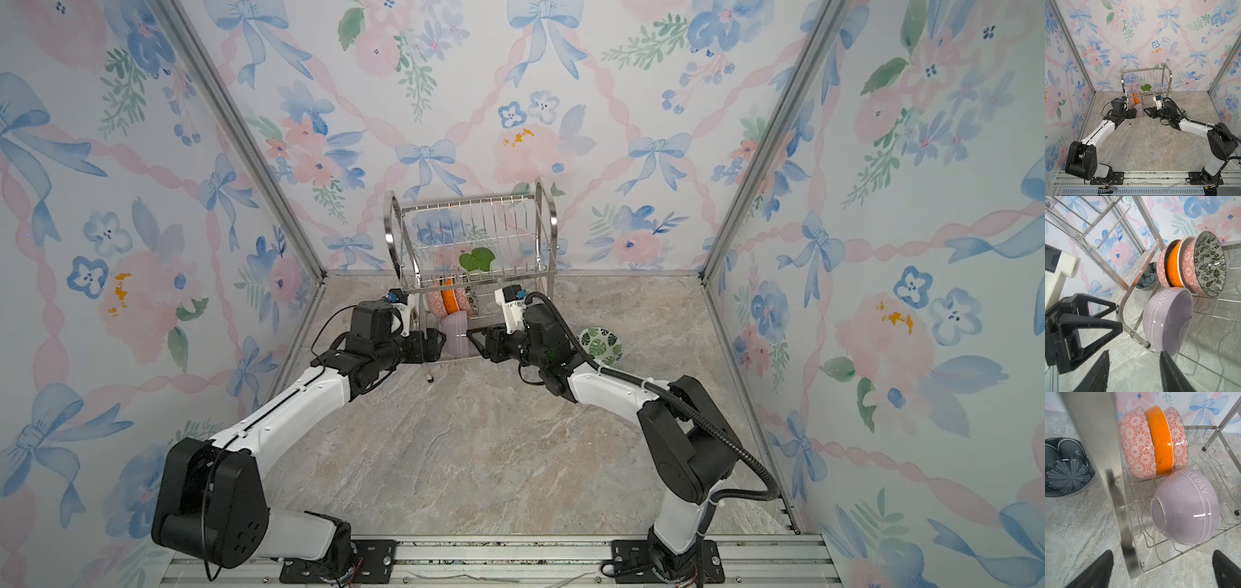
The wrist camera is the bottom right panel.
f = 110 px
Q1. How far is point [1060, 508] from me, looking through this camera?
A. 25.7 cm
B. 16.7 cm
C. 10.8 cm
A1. A

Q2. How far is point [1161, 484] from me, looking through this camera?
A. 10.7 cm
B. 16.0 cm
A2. B

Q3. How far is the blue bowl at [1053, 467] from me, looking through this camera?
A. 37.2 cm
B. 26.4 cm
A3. B

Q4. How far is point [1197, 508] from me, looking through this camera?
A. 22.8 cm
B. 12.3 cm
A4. B

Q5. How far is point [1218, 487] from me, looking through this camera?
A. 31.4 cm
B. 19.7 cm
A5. A

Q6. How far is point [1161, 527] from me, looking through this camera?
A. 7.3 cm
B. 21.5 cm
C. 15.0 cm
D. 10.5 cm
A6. C

